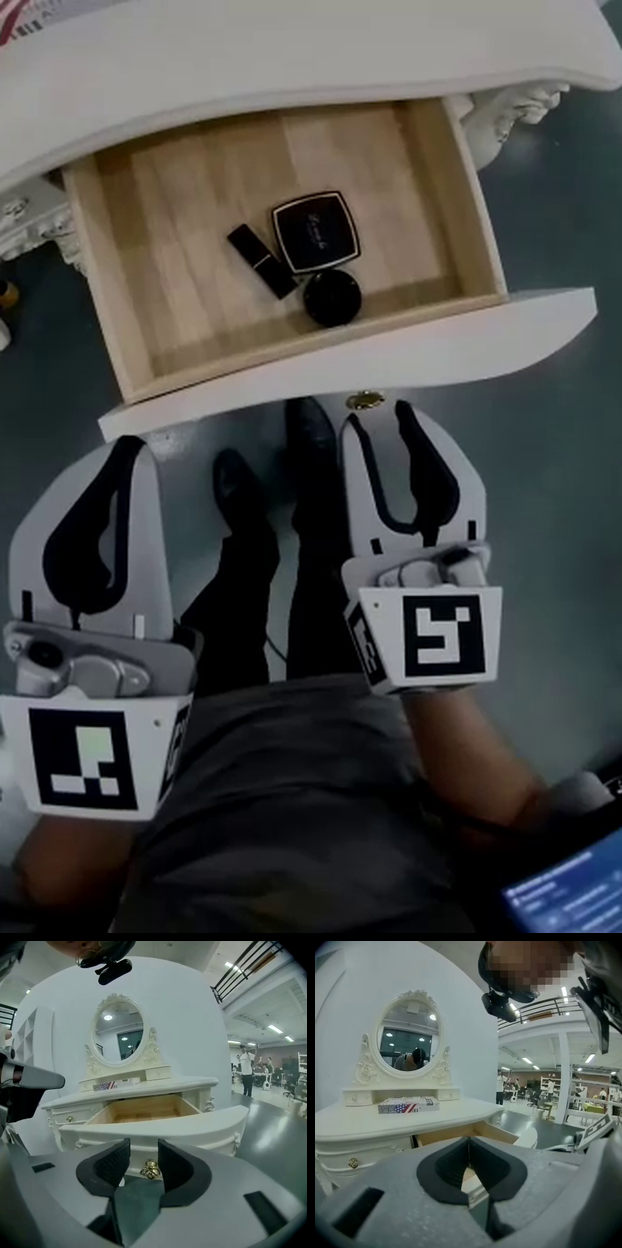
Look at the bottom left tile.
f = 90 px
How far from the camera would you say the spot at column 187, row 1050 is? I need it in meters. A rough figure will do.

It's 0.70 meters away.

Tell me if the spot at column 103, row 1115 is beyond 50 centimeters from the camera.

No

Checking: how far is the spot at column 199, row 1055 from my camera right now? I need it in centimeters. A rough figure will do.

Roughly 72 centimeters from the viewpoint.

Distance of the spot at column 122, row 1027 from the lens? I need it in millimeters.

Approximately 658 millimeters.

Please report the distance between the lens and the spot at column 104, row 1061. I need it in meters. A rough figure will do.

0.66 meters from the camera.

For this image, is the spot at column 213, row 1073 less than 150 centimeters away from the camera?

Yes

